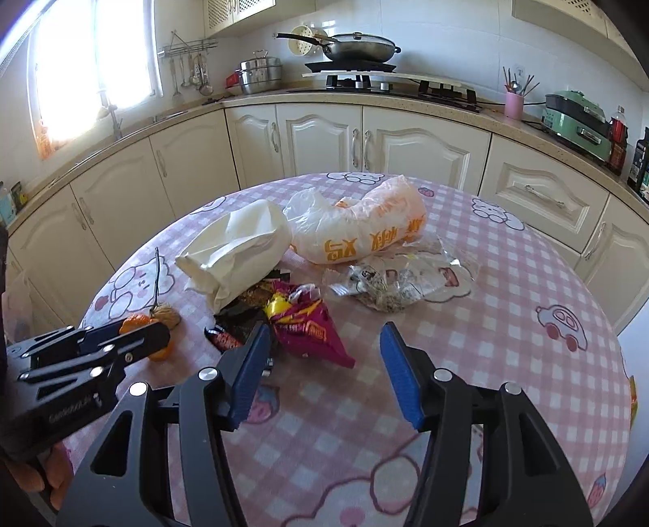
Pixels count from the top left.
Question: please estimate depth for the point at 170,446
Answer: 10.1 cm

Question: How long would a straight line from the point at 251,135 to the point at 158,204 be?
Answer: 56.8 cm

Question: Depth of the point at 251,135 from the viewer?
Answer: 106.9 cm

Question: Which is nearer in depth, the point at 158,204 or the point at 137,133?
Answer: the point at 137,133

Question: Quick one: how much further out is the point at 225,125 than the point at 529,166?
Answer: 66.2 cm

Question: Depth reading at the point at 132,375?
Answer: 13.3 cm

